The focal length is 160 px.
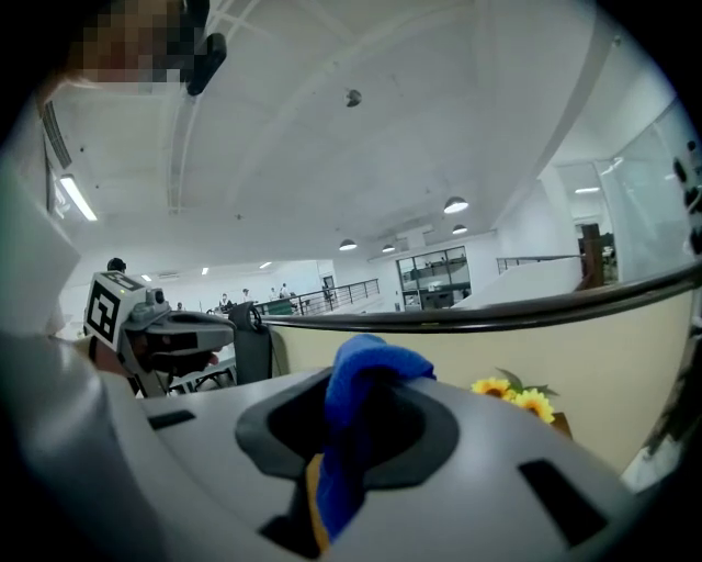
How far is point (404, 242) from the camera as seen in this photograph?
6.246 meters

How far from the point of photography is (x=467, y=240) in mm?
5211

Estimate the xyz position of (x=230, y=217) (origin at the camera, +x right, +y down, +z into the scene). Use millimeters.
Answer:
(-2749, -1489, 3132)

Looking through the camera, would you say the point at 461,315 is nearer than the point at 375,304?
Yes

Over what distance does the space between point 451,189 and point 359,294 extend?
4950 millimetres

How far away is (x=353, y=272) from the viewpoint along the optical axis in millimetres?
7005

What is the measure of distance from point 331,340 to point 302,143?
9.809ft

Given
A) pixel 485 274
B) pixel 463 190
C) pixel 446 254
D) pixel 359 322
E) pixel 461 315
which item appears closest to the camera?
pixel 461 315

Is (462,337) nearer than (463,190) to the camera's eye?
Yes

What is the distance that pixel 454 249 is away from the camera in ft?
18.755

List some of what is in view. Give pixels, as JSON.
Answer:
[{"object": "cloth", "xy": [353, 426]}]

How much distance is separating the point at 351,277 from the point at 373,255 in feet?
4.612

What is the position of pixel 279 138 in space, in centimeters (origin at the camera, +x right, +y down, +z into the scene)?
(-112.1, -222.3, 194.8)

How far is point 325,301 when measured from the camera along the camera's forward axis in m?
6.140

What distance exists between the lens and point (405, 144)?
7.776 feet

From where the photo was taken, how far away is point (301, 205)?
12.445ft

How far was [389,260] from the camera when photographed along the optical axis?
7.386 m

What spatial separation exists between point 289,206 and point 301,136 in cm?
194.2
